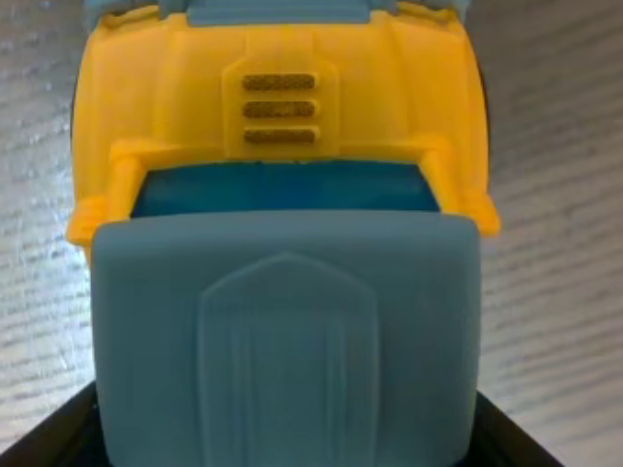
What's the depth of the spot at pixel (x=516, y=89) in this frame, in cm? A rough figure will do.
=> Estimated at 12 cm.
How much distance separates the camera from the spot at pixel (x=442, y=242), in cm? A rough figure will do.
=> 6 cm.
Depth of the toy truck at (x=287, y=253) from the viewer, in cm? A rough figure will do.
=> Looks like 6 cm.
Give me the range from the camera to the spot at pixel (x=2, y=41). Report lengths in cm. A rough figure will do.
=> 11 cm.
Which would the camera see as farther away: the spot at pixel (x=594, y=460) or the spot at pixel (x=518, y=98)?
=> The spot at pixel (x=594, y=460), I'd say.
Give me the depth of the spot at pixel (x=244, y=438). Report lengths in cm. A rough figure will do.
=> Looks like 6 cm.
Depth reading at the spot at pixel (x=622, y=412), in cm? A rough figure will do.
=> Approximately 16 cm.
